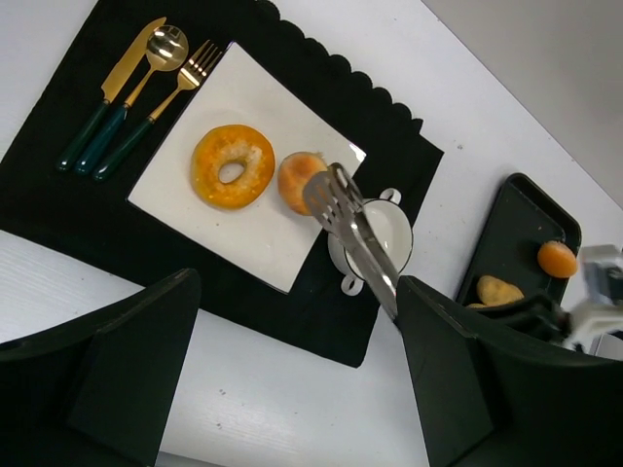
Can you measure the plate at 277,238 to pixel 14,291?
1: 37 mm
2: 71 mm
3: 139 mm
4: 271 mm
4
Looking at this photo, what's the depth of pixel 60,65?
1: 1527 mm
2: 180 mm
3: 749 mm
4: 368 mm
4
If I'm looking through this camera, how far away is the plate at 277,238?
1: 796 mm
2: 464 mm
2
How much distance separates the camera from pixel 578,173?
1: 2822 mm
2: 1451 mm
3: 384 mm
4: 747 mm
4
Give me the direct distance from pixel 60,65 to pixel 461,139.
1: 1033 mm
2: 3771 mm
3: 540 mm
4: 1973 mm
3
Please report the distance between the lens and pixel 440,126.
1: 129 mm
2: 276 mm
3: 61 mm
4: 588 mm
4
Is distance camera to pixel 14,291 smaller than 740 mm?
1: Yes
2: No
1
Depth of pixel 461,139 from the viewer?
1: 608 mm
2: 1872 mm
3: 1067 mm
1
